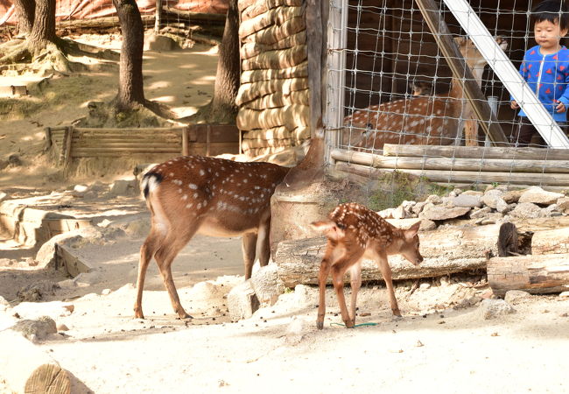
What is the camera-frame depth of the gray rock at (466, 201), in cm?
1161.7
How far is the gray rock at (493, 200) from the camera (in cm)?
1166.4
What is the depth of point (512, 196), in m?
11.74
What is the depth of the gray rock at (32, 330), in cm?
972.7
